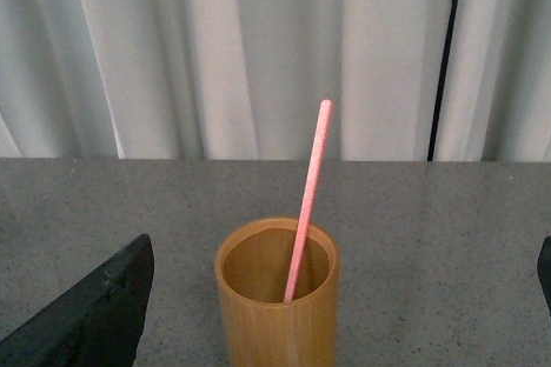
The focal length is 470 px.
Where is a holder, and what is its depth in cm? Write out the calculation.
Position in the image: (276, 326)
Edges: (223, 318), (336, 318)
Size in pixels = 336 − 223 = 113 px
Physical size ≈ 7.3 cm
Distance = focal length × physical size / size in pixels = 470 × 7.3 / 113 = 30.4 cm
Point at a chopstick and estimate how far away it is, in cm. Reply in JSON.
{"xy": [310, 197], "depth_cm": 32.3}
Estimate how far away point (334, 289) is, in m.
0.300
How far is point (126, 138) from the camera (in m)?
0.651
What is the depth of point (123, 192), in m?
0.594
